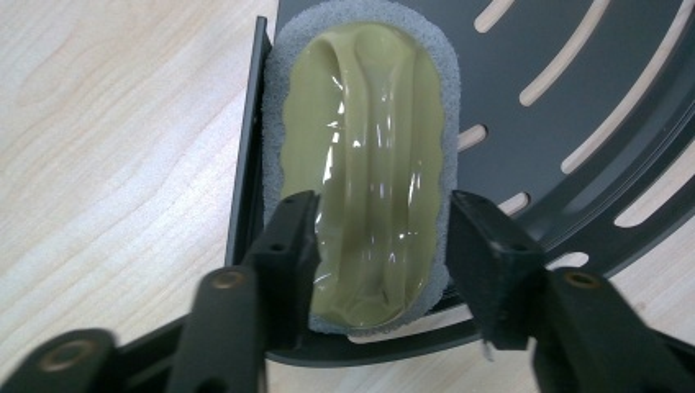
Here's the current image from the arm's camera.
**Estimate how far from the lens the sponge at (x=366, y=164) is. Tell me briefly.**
Somewhere near 10.1 cm.

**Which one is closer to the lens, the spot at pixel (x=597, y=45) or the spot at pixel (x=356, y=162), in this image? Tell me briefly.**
The spot at pixel (x=356, y=162), it seems.

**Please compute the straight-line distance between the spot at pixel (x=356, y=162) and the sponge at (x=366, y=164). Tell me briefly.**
They're about 0.3 cm apart.

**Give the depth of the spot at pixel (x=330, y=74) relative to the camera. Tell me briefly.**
About 10.3 cm from the camera.

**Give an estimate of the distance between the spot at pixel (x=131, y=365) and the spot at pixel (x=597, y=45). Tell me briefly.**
I'd say 21.5 cm.

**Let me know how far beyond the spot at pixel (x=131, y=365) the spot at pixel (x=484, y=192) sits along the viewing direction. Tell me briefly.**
Just about 11.3 cm.

